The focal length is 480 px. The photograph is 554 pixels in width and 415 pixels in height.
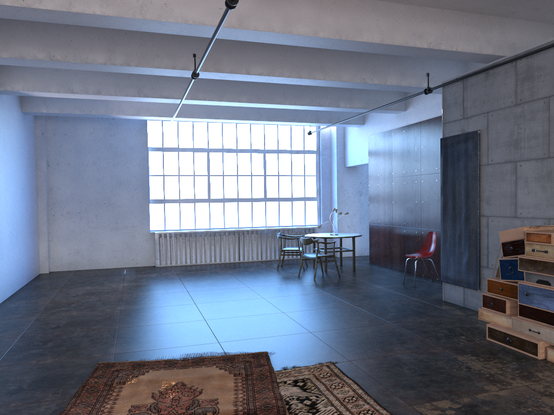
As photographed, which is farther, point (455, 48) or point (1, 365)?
point (455, 48)

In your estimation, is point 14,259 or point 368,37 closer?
point 368,37

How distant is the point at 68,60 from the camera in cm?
632

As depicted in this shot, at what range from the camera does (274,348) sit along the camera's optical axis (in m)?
5.15

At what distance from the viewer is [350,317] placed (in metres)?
6.45

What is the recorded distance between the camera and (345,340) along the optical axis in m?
5.41

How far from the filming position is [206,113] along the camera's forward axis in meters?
10.8

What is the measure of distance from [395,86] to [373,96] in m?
2.06

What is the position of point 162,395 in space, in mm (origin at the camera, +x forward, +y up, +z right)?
(3864, -1432, -1086)

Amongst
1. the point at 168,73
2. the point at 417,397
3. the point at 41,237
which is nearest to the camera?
the point at 417,397

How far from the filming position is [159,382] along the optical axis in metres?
4.15

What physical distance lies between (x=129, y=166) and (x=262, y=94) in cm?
449

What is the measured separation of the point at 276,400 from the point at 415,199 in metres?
7.00

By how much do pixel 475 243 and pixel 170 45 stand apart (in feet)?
16.7

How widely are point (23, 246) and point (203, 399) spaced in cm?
744

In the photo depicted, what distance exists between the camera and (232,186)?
42.0 feet

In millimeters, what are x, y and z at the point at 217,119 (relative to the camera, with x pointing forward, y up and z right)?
(10912, 2253, -1816)

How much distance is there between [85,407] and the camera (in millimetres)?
3652

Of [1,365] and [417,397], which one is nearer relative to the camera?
[417,397]

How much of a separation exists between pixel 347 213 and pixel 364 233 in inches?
102

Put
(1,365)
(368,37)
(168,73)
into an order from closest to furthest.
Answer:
1. (1,365)
2. (368,37)
3. (168,73)

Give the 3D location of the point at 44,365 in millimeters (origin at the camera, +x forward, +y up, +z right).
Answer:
(4721, -1456, -2495)

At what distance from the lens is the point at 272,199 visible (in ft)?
43.2
